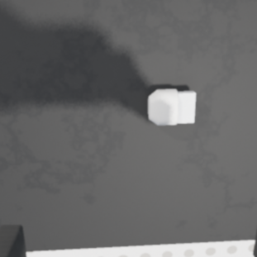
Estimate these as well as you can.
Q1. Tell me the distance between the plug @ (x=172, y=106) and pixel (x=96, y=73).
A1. ~2.3 inches

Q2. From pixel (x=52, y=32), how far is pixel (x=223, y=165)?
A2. ~6.4 inches

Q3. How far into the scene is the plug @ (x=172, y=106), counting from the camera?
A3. ~8.7 inches

